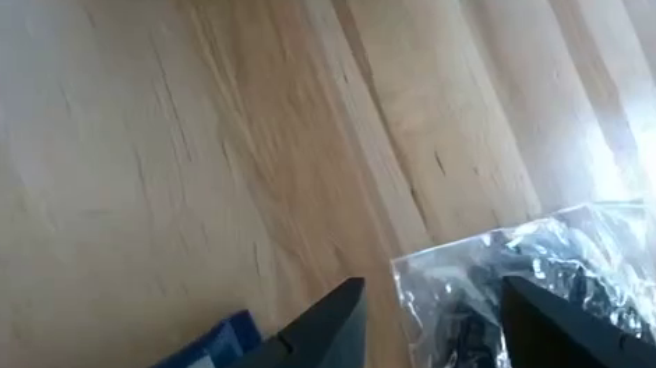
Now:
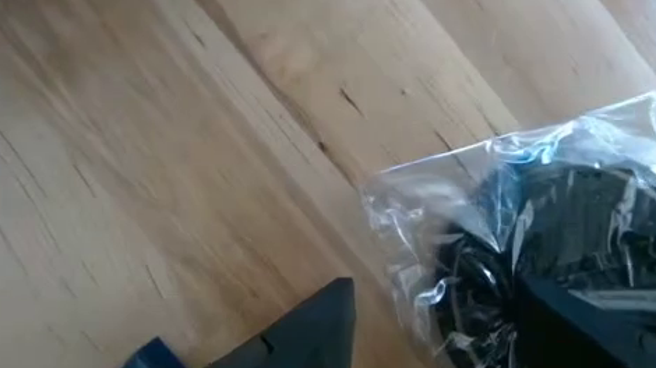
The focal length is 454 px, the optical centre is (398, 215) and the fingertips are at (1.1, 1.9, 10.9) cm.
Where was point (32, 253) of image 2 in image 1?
[164, 203]
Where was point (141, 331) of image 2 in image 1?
[235, 300]
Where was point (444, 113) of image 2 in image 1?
[500, 196]
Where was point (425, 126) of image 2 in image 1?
[485, 201]
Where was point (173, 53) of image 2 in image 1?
[323, 81]
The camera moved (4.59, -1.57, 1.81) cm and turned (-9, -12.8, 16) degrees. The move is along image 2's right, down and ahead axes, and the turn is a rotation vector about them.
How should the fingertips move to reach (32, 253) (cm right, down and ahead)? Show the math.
Match in image 1: (164, 203)
Lens distortion: small
Without the rotation = (164, 203) rotated by (9, 12.8, -16) degrees = (275, 182)
Disparity in x = 275 − 32 = 243 px
Pixels from centre = 275 − 398 = -123 px
Depth = (focal length × move right − pixels from centre × move ahead) ÷ disparity = (454 × 4.59 − (-123) × 1.81) ÷ 243 = (2083.86 − (-222.63)) ÷ 243 = 2306.49 ÷ 243 = 9.5 cm
Right of the camera ≈ -7.8 cm
Down from the camera ≈ 0.8 cm
From the fingertips = (right, down, depth) − fingertips = (-7.8, 0.8, 9.5) − (1.1, 1.9, 10.9) = (-8.9, -1.1, -1.4) cm
Would the fingertips close on that exact spot? no
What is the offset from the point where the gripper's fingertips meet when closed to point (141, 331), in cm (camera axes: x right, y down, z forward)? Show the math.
Match in image 1: (235, 300)
Lens distortion: small
Without the rotation = (235, 300) rotated by (9, 12.8, -16) degrees = (362, 251)
Disparity in x = 362 − 141 = 221 px
Pixels from centre = 362 − 398 = -36 px
Depth = (focal length × move right − pixels from centre × move ahead) ÷ disparity = (454 × 4.59 − (-36) × 1.81) ÷ 221 = (2083.86 − (-65.16)) ÷ 221 = 2149.02 ÷ 221 = 9.7 cm
Right of the camera = (x − centre x) × depth ÷ focal length = (141 − 398) × 9.7 ÷ 454 = -5.5 cm
Down from the camera = (y − centre y) × depth ÷ focal length = (331 − 215) × 9.7 ÷ 454 = 2.5 cm
From the fingertips = (right, down, depth) − fingertips = (-5.5, 2.5, 9.7) − (1.1, 1.9, 10.9) = (-6.6, 0.6, -1.2) cm
Would the fingertips close on that exact spot? no
